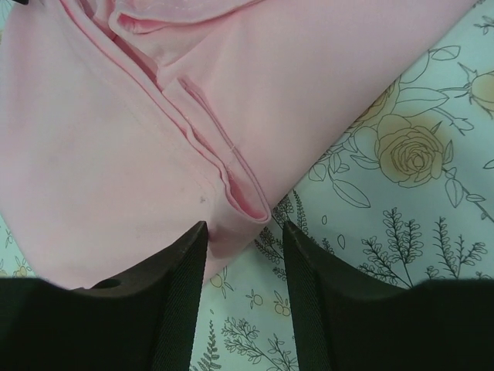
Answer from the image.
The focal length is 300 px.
Input: Would cropping away the left half of the photo leave the part of the floral cloth seen at x=397, y=200 in it?
A: yes
B: no
Output: A
Input: Would lifting the floral cloth seen at x=397, y=200 straight up in the picture leave it on the right side of the image?
A: yes
B: no
Output: A
Input: Turning the image 90 degrees clockwise, in which half would the pink cloth seen at x=155, y=116 land, top or bottom?
A: bottom
B: top
Output: B
